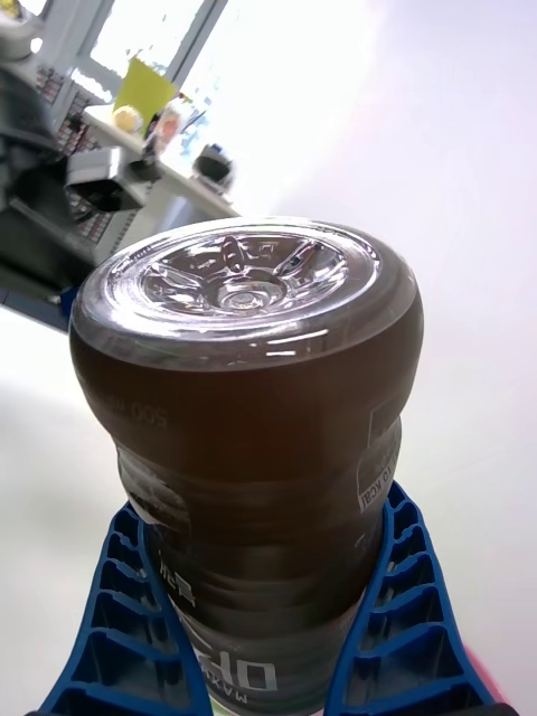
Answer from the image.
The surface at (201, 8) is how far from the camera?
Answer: 2.41 metres
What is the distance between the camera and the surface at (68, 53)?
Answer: 2.27 metres
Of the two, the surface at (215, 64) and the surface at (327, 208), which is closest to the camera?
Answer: the surface at (327, 208)
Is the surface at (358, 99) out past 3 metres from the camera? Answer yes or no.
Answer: no
